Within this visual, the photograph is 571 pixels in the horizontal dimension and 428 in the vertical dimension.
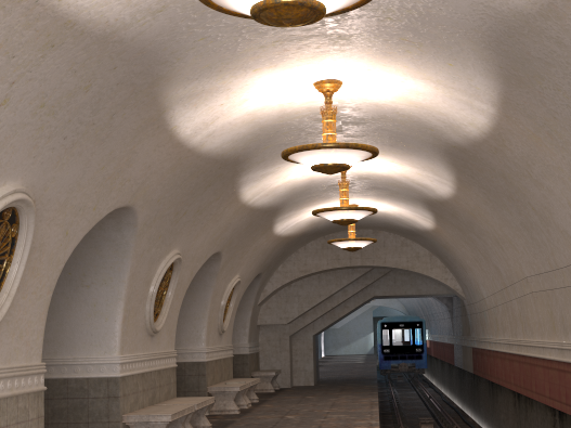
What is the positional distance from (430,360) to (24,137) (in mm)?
39498

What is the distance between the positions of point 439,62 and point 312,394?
14736 millimetres

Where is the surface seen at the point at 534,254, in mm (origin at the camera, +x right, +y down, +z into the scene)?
(3369, 542, 12900)

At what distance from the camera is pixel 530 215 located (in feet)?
38.7

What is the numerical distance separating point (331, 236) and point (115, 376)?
13063 millimetres

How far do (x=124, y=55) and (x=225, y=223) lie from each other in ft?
26.2

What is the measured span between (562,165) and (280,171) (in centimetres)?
579

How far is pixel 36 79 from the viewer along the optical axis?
21.9 feet

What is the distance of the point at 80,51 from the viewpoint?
22.4ft

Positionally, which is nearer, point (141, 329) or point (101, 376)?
point (101, 376)

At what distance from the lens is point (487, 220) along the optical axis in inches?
573

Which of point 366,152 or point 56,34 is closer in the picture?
point 56,34

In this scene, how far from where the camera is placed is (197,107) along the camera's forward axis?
31.1 feet

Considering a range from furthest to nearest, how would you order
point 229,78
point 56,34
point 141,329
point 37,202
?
point 141,329
point 229,78
point 37,202
point 56,34

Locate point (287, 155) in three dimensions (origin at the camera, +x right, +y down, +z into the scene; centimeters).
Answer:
(2, -59, 975)

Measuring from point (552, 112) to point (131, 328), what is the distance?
6305mm

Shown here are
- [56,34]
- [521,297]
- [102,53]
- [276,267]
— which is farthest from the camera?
[276,267]

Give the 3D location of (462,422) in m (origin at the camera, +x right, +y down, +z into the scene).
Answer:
(4.69, 5.52, 25.21)

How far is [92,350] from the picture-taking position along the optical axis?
11729mm

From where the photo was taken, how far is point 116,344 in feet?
38.4

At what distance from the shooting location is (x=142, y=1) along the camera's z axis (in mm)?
6703

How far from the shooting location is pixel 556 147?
8903 millimetres

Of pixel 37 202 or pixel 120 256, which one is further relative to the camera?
pixel 120 256
